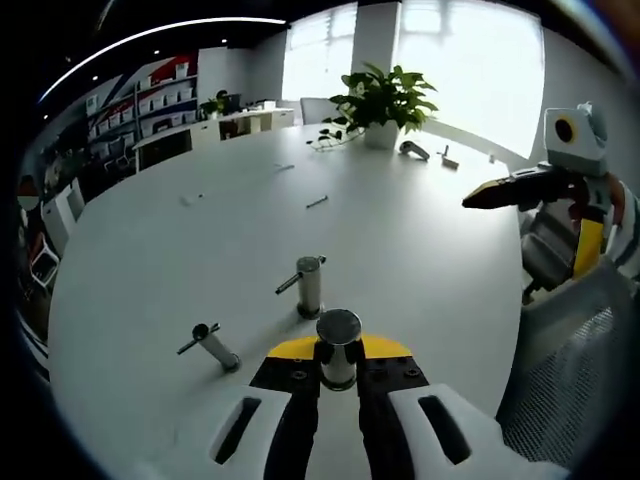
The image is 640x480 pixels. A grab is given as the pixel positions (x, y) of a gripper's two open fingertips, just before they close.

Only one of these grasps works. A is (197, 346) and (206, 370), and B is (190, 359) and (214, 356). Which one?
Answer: A

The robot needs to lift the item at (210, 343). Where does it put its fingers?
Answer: [[173, 370], [255, 332]]

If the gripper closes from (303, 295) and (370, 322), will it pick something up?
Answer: No

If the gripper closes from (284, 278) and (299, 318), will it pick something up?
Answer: Yes

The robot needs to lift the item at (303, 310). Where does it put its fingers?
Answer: [[281, 273], [338, 306]]

